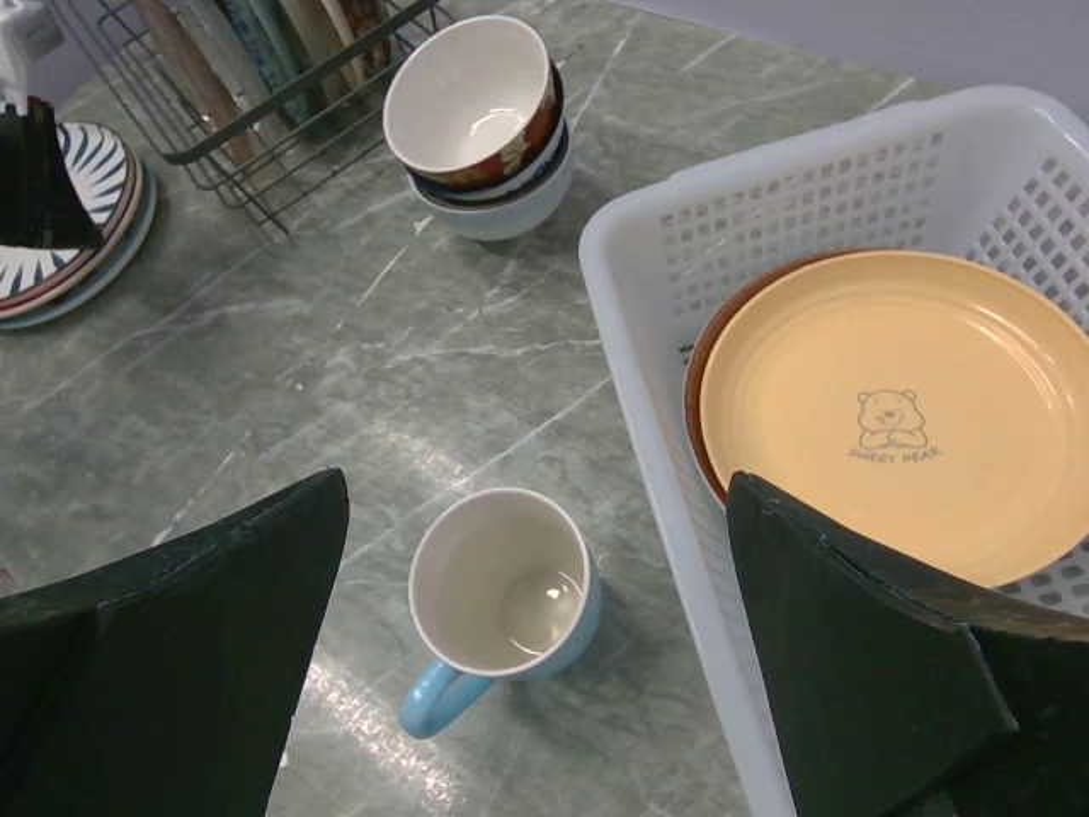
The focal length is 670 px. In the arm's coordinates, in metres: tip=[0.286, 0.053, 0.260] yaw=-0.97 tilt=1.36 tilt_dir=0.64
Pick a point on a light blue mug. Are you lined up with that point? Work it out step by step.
Light blue mug: pixel (504, 586)
Going straight down, the gripper lands at: (637, 646)
Offset right in the image ≈ -0.071 m
Offset up in the image ≈ 0.031 m
Image right, in the arm's axes = (cos(yaw), sin(yaw)) = (cos(-0.97), sin(-0.97)) = (0.565, -0.825)
Image up, in the arm's axes = (-sin(yaw), cos(yaw)) = (0.825, 0.565)
Move = offset right * image right + offset up * image up = -0.071 * (0.565, -0.825) + 0.031 * (0.825, 0.565) = (-0.015, 0.076) m
New position = tip + move = (0.286, 0.053) + (-0.015, 0.076) = (0.271, 0.129) m
Length of the move = sqrt((-0.015)^2 + 0.076^2) = 0.077 m
Lined up (within 0.02 m)? 0.077 >= 0.02, so no
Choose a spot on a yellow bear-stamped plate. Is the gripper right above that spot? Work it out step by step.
Yellow bear-stamped plate: pixel (906, 390)
Going straight down, the gripper lands at: (637, 646)
Offset right in the image ≈ 0.158 m
Offset up in the image ≈ 0.126 m
Image right, in the arm's axes = (cos(yaw), sin(yaw)) = (cos(-0.97), sin(-0.97)) = (0.565, -0.825)
Image up, in the arm's axes = (-sin(yaw), cos(yaw)) = (0.825, 0.565)
Move = offset right * image right + offset up * image up = 0.158 * (0.565, -0.825) + 0.126 * (0.825, 0.565) = (0.193, -0.059) m
New position = tip + move = (0.286, 0.053) + (0.193, -0.059) = (0.479, -0.006) m
Length of the move = sqrt(0.193^2 + (-0.059)^2) = 0.202 m
Lined up (within 0.02 m)? 0.202 >= 0.02, so no
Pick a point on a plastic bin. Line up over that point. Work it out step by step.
Plastic bin: pixel (974, 174)
Going straight down, the gripper lands at: (637, 646)
Offset right in the image ≈ 0.211 m
Offset up in the image ≈ 0.240 m
Image right, in the arm's axes = (cos(yaw), sin(yaw)) = (cos(-0.97), sin(-0.97)) = (0.565, -0.825)
Image up, in the arm's axes = (-sin(yaw), cos(yaw)) = (0.825, 0.565)
Move = offset right * image right + offset up * image up = 0.211 * (0.565, -0.825) + 0.240 * (0.825, 0.565) = (0.317, -0.038) m
New position = tip + move = (0.286, 0.053) + (0.317, -0.038) = (0.603, 0.015) m
Length of the move = sqrt(0.317^2 + (-0.038)^2) = 0.319 m
Lined up before the move (within 0.02 m)? 0.319 >= 0.02, so no
